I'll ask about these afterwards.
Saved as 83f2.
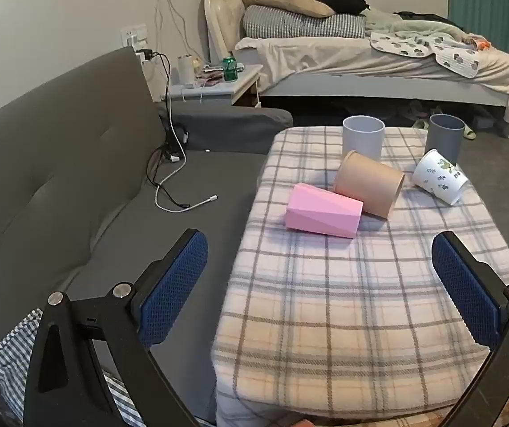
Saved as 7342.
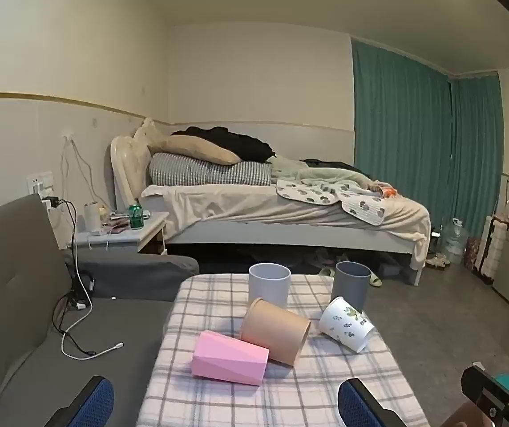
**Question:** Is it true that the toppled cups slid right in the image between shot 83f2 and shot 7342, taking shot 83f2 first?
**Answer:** no

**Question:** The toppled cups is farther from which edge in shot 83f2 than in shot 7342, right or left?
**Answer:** left

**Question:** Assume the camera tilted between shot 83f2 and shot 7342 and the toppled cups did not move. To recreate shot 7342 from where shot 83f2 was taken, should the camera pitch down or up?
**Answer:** up

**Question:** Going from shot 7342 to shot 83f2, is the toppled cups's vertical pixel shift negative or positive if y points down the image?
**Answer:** negative

